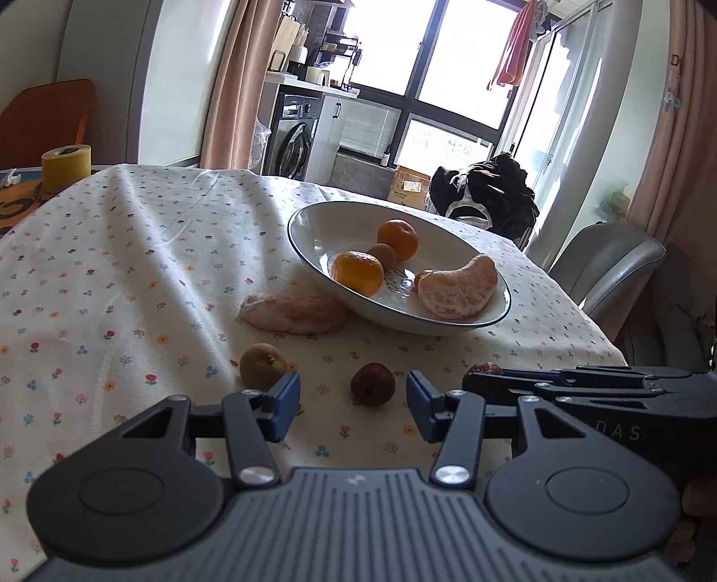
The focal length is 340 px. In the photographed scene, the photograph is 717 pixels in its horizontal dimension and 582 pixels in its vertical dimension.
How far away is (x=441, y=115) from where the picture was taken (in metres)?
2.386

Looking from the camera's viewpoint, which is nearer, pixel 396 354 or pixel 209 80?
pixel 396 354

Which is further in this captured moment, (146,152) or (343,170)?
(343,170)

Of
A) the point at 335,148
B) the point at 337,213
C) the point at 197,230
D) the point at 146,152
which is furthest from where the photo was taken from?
the point at 335,148

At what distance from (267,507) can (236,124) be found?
1291 millimetres

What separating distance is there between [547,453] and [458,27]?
9.908 feet

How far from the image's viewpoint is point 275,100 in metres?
1.343

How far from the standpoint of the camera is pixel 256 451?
6.7 centimetres

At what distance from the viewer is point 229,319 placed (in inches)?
8.36

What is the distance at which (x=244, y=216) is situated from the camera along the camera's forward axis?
347 mm

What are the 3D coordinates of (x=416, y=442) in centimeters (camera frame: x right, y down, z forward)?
(3.5, 8.2, 17.4)

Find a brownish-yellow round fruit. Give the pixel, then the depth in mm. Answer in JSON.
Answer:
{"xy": [262, 365], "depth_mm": 165}

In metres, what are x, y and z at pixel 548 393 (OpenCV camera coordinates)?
(0.090, 0.044, 0.132)

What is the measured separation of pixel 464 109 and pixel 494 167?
5.229 feet

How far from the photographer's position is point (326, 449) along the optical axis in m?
0.157

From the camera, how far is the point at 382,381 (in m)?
0.184

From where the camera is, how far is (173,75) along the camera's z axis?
69.9 centimetres

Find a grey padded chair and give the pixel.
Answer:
(613, 264)

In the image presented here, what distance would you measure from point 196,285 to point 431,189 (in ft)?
3.783

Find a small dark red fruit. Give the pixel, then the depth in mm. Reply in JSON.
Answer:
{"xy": [373, 384], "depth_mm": 183}
